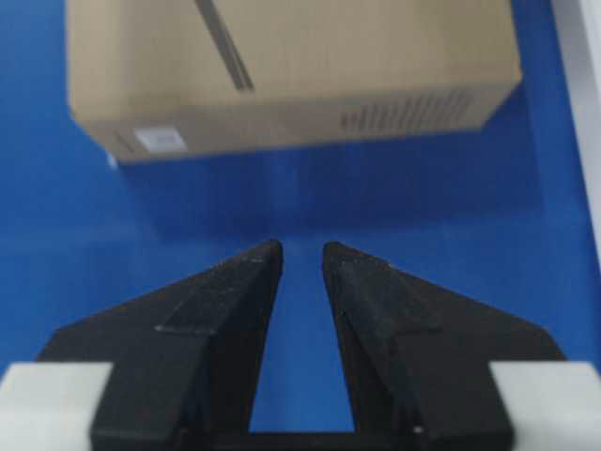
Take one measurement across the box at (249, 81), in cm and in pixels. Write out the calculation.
True size ≈ 21.0 cm
Opposite edges: (69, 81), (520, 81)
Size in the image = 520 - 69 = 451 px
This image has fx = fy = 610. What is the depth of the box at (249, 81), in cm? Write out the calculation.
Depth = focal length × true size / size in the image = 610 × 21.0 / 451 = 28.4 cm
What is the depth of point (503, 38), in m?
0.285
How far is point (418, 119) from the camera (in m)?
0.323
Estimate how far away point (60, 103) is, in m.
0.351
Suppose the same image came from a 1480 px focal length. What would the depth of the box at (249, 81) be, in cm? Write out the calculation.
Depth = focal length × true size / size in the image = 1480 × 21.0 / 451 = 68.9 cm
